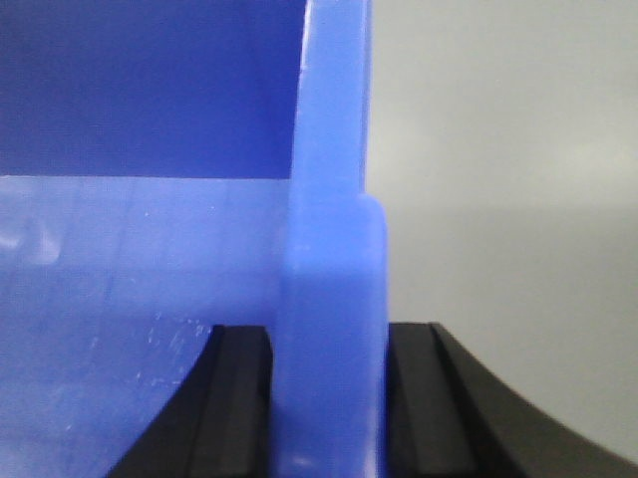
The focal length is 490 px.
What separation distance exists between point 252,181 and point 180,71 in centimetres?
9.4

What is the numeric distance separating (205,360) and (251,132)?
173 millimetres

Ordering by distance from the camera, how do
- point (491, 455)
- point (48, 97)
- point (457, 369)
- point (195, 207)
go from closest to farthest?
1. point (491, 455)
2. point (457, 369)
3. point (48, 97)
4. point (195, 207)

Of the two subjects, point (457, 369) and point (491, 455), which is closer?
point (491, 455)

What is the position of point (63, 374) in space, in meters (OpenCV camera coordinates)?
(-0.136, 0.083, 0.270)

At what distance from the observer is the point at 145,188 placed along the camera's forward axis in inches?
12.14

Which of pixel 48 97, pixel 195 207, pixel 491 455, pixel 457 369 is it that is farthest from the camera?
pixel 195 207

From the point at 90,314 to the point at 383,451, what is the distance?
0.777 feet

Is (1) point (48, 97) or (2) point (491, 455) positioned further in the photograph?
(1) point (48, 97)

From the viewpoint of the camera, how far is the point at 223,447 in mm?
77

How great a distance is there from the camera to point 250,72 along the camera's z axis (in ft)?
0.710

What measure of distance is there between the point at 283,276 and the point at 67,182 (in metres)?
0.268

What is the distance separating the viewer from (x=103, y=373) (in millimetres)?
268

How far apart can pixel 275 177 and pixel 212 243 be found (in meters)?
0.054

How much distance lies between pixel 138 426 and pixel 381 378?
0.208 m

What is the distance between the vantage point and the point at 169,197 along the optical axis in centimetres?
30.5

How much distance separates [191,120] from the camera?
252 mm

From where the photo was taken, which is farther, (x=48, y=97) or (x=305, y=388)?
(x=48, y=97)

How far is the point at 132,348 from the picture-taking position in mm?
271

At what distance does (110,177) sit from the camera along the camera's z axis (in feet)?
1.019

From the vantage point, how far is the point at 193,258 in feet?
0.944

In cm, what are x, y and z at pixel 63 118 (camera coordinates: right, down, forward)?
(-12.9, -5.4, 25.6)

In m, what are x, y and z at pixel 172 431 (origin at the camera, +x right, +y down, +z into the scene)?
(-0.023, 0.034, 0.080)
